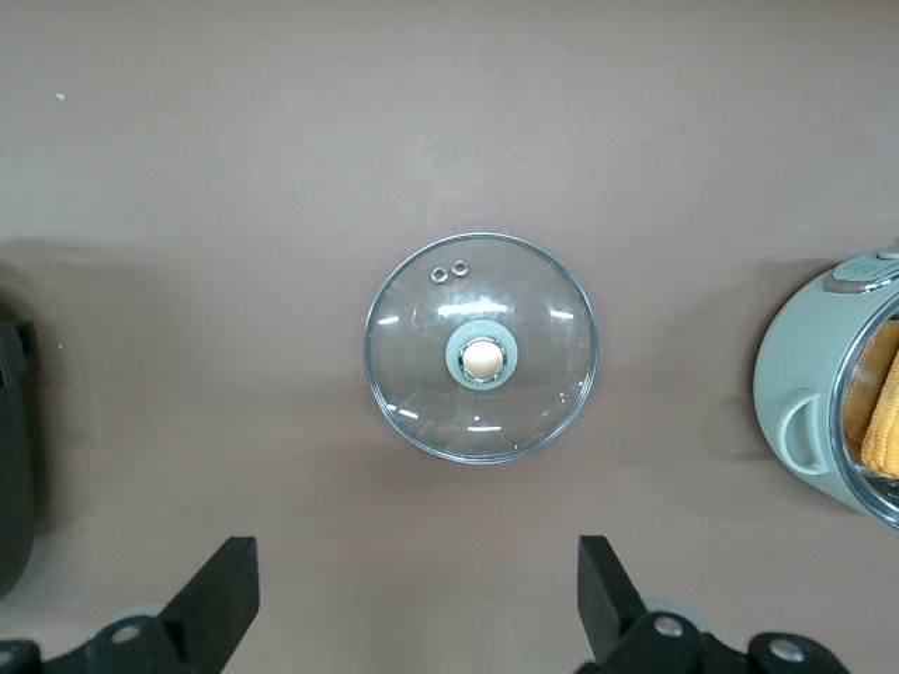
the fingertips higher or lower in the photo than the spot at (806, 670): higher
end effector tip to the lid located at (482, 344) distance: 384 millimeters
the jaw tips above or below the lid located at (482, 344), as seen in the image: below
